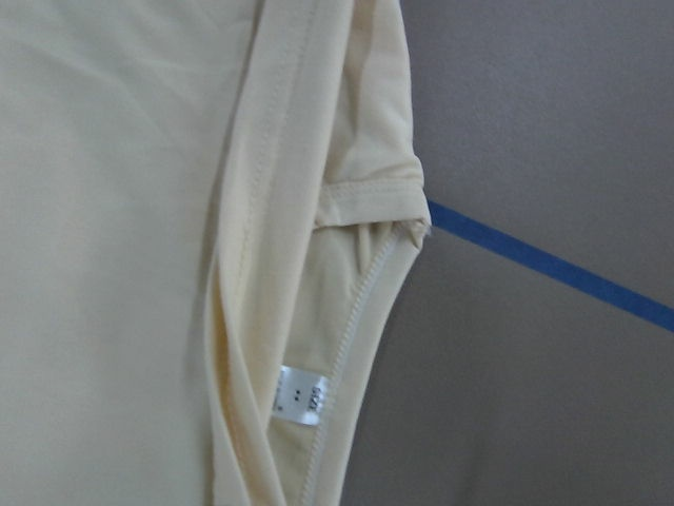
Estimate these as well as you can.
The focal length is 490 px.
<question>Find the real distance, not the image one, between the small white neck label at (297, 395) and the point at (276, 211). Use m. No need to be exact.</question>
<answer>0.08 m</answer>
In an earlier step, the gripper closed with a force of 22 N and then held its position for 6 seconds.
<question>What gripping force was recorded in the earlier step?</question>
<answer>The recorded gripping force was 22 N.</answer>
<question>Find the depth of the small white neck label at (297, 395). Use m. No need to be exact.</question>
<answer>0.20 m</answer>
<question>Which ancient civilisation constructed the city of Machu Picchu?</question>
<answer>The Inca civilisation</answer>
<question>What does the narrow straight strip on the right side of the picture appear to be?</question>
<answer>A strip of blue tape</answer>
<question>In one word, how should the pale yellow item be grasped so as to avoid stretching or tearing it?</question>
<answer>Gently</answer>
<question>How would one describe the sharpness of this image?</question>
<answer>Somewhat soft and blurry</answer>
